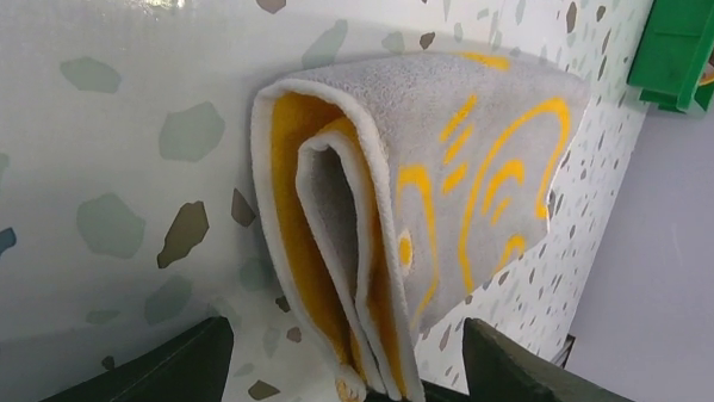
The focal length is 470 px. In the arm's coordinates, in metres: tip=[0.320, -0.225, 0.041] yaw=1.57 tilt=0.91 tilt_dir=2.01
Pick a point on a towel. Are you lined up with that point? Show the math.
Towel: pixel (368, 252)
Going straight down, the gripper lands at: (344, 326)
Gap right in the picture ≈ 0.002 m
Gap up in the picture ≈ 0.030 m
Picture right, in the arm's axes = (cos(yaw), sin(yaw)) = (cos(1.57), sin(1.57)) = (0.001, 1.000)
Picture up, in the arm's axes = (-sin(yaw), cos(yaw)) = (-1.000, 0.001)
Move = gap right × picture right + gap up × picture up = 0.002 × (0.001, 1.000) + 0.030 × (-1.000, 0.001) = (-0.030, 0.002) m
Target = tip + move = (0.320, -0.225) + (-0.030, 0.002) = (0.290, -0.223) m
Distance to move = √((-0.030)² + 0.002²) = 0.030 m
Lined up (within 0.02 m)? 0.030 ≥ 0.02, so no
